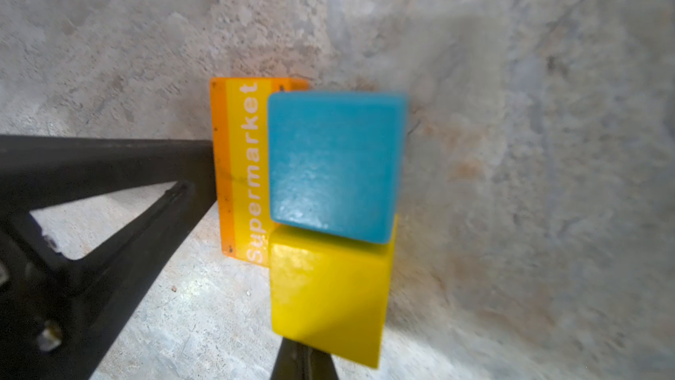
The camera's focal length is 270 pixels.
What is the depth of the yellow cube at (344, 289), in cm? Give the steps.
Physical size ≈ 3.0 cm
Edges: (270, 281), (388, 294)
Size in the image = √((388 - 270)² + (294 - 281)²) = 119 px
Distance from the camera = focal length · physical size / size in the image = 270 · 3.0 / 119 = 6.8 cm
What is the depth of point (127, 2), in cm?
10.6
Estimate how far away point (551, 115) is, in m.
0.066
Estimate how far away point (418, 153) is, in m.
0.079
